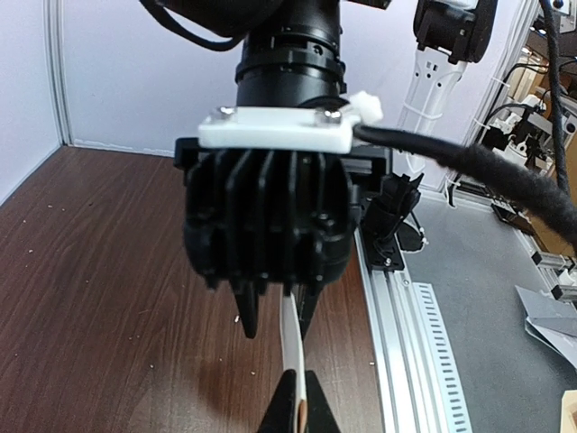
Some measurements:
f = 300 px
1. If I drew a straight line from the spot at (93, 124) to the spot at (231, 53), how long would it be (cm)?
40 centimetres
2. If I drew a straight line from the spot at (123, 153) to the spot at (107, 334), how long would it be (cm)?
44 centimetres
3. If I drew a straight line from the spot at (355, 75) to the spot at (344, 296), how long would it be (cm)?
45 centimetres
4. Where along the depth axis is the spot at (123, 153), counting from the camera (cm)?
The camera is 60 centimetres from the spot at (123, 153).
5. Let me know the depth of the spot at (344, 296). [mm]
I'd say 435 millimetres.
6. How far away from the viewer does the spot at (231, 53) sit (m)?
Roughly 0.53 metres from the viewpoint.
